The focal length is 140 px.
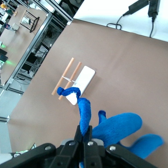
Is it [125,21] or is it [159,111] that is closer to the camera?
[159,111]

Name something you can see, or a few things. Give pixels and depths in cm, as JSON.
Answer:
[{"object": "towel", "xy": [117, 131], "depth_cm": 17.0}]

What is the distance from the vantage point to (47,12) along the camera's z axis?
5.862 ft

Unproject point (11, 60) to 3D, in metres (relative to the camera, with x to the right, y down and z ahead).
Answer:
(-1.102, -0.361, 2.150)

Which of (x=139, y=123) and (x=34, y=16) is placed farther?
(x=34, y=16)

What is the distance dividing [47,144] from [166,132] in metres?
0.48

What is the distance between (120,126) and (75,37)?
3.422 feet

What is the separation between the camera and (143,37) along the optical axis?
2.174 feet

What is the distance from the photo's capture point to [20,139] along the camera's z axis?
1.12 m

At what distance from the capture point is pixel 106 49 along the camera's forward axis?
0.81 m

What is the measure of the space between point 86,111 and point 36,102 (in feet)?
3.57

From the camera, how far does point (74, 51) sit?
1.05 metres

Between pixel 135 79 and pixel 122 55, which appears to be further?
pixel 122 55

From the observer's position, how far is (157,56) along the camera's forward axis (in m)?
0.58

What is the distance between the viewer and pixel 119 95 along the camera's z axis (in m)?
0.64

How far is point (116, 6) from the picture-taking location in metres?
0.90

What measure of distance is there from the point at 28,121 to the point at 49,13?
1372 millimetres

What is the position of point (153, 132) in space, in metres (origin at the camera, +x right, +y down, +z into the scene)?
(0.258, 0.182, 0.482)
